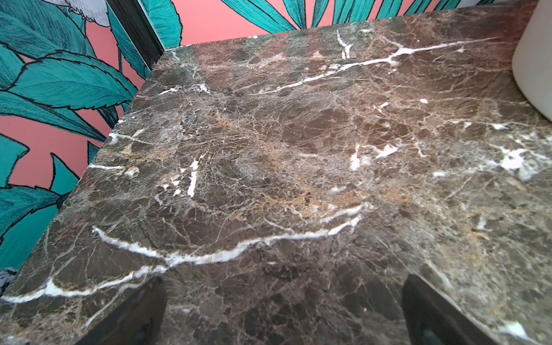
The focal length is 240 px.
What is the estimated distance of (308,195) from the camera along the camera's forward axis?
0.20m

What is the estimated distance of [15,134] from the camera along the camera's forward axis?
0.25 meters

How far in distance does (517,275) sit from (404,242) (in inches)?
2.36

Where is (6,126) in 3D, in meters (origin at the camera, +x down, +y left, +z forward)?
(-0.044, 0.267, 0.243)

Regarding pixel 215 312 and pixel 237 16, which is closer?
pixel 215 312

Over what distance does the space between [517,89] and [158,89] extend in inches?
15.94

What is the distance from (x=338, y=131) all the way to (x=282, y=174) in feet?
0.22

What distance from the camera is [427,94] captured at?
231 mm

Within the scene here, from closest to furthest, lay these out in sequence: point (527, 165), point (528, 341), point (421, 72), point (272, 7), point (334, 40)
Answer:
point (528, 341)
point (527, 165)
point (421, 72)
point (334, 40)
point (272, 7)

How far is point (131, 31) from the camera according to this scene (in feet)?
1.26

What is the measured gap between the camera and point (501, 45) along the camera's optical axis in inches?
9.78

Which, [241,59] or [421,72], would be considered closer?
[421,72]

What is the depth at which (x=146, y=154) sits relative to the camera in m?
0.26

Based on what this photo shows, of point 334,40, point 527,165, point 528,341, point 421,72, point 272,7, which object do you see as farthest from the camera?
point 272,7

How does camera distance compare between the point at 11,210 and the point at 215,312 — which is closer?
the point at 215,312

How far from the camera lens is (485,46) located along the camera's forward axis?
0.25 m

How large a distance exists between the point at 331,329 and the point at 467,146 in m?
0.17

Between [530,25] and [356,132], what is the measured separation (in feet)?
0.57

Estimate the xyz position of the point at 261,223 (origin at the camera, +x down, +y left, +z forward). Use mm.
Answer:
(36, 11, 192)

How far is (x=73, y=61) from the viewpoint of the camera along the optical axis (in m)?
0.30

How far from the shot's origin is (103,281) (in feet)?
0.63

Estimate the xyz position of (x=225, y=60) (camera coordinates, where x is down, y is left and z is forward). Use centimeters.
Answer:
(-15.1, 7.3, 33.8)

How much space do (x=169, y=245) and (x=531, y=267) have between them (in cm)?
24.1
